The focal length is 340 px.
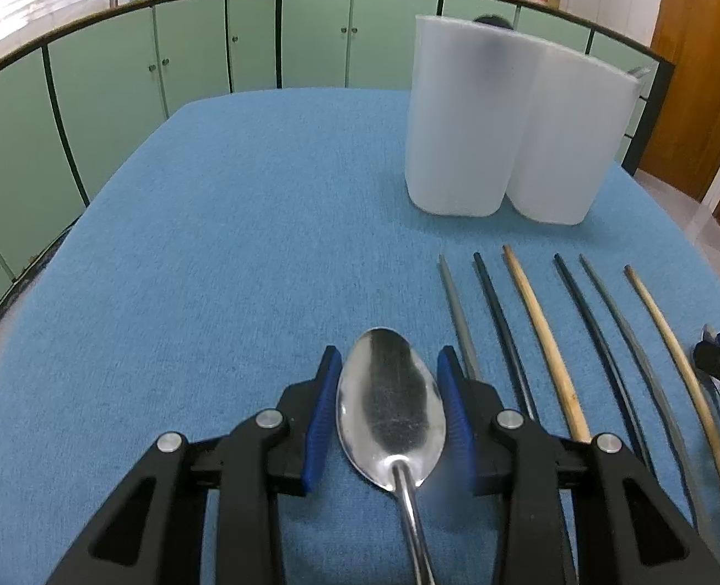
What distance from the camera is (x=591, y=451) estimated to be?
59 millimetres

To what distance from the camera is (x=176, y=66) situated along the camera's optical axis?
1.031 m

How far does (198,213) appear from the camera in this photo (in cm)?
20.1

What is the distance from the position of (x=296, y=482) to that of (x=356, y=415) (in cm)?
3.9

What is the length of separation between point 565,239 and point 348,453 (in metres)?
0.193

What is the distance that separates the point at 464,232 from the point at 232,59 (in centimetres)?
175.2

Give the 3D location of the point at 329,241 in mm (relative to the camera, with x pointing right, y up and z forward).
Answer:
(-17, 28, 184)

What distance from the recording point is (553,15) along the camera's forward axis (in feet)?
3.020

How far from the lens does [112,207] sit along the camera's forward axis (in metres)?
0.209

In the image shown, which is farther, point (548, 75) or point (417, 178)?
point (417, 178)

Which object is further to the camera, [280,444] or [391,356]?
[391,356]

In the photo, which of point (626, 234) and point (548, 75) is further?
point (626, 234)

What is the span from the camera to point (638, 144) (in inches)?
44.61

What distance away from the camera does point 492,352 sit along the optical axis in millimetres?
139

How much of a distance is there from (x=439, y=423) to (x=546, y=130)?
0.178 meters

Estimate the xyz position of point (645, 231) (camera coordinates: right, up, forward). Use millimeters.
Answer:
(249, 51, 215)

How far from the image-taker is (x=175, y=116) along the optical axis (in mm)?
333
